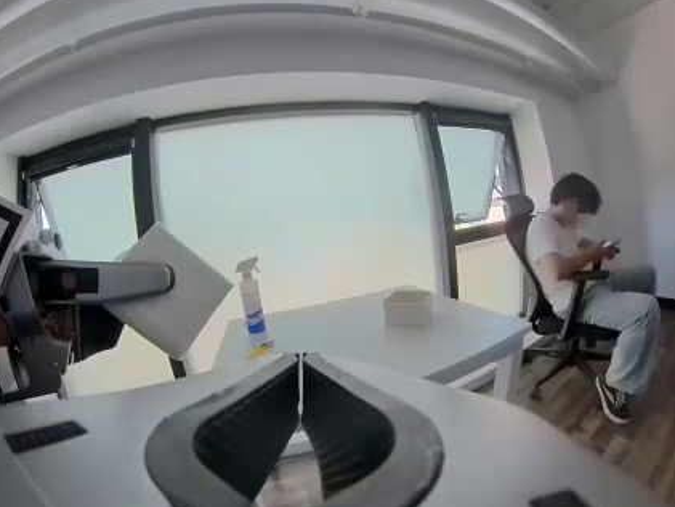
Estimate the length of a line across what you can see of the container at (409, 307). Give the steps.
True size ≈ 13.4 cm
Opposite edges: (385, 308), (432, 308)
Size in the image = 432 - 385 = 47 px
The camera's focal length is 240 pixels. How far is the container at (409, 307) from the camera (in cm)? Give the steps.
Depth = focal length · true size / size in the image = 240 · 13.4 / 47 = 68.4 cm
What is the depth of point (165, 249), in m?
0.206
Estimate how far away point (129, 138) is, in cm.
108.6
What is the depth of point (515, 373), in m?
0.470
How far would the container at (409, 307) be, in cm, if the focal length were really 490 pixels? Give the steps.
Depth = focal length · true size / size in the image = 490 · 13.4 / 47 = 139.7 cm
